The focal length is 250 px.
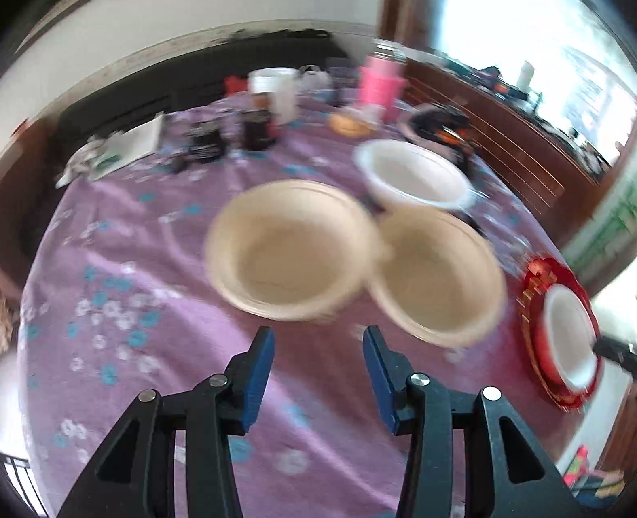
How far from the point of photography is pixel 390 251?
235mm

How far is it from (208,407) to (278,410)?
0.435 feet

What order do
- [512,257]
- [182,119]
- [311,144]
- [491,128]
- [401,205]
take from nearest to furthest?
[401,205]
[512,257]
[311,144]
[182,119]
[491,128]

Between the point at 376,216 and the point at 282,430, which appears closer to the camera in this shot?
the point at 282,430

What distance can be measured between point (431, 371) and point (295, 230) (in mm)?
198

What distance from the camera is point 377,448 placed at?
152 mm

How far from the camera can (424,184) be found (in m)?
0.329

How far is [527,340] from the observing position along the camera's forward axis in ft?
0.587

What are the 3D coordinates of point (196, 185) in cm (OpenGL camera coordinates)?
(-17.5, 10.7, -31.7)

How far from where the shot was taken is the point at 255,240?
0.256 metres

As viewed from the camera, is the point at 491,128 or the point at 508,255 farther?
the point at 491,128

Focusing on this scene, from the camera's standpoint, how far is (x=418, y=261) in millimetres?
259

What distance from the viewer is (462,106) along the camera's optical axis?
80.2 cm

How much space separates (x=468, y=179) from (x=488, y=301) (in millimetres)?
275

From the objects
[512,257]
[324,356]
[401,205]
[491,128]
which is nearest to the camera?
[324,356]

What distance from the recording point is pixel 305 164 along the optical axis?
13.55 inches

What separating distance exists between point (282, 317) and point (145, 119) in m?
1.463

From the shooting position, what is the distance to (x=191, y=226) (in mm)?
269

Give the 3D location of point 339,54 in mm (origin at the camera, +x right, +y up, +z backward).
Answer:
(129, 1252, -1140)

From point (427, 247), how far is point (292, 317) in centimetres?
17.5

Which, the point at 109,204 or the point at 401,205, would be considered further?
the point at 109,204

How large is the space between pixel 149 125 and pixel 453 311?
2.284ft

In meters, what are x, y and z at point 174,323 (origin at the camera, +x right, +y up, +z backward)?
(-0.138, -0.060, -0.204)
